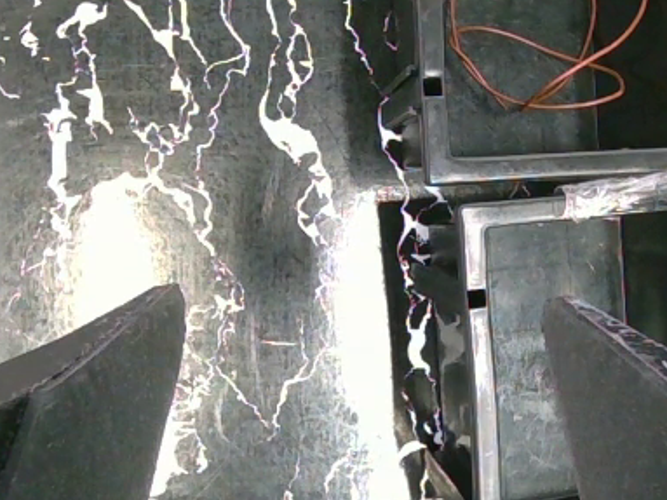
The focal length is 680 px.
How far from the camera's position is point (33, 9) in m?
0.29

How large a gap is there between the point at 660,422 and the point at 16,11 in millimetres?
299

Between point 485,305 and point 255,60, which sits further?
point 255,60

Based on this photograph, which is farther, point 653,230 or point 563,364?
point 653,230

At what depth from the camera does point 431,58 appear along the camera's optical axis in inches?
9.29

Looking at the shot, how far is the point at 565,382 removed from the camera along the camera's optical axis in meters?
0.14

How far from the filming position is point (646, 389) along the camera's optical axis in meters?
0.10

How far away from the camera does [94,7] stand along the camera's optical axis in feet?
0.98

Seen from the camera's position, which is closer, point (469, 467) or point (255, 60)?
point (469, 467)

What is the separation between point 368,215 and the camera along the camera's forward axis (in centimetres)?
31.8

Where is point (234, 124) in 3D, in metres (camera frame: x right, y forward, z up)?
(-0.044, 0.308, 0.057)

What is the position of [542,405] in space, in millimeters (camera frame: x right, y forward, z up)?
(104, 333, -77)

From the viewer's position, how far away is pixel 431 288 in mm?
299

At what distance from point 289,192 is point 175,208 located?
0.05m

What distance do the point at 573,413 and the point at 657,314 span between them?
0.681 feet

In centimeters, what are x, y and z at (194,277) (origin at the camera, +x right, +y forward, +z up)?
(-6.2, 31.0, -1.2)

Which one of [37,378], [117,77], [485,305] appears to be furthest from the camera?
[117,77]

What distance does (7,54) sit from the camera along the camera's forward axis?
295 mm

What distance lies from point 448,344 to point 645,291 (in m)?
0.11

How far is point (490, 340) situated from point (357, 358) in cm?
8.9

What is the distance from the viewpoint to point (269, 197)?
0.31m

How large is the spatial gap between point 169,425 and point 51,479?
23.5 centimetres

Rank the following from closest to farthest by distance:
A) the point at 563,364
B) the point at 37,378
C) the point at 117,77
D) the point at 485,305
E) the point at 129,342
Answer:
1. the point at 37,378
2. the point at 129,342
3. the point at 563,364
4. the point at 485,305
5. the point at 117,77
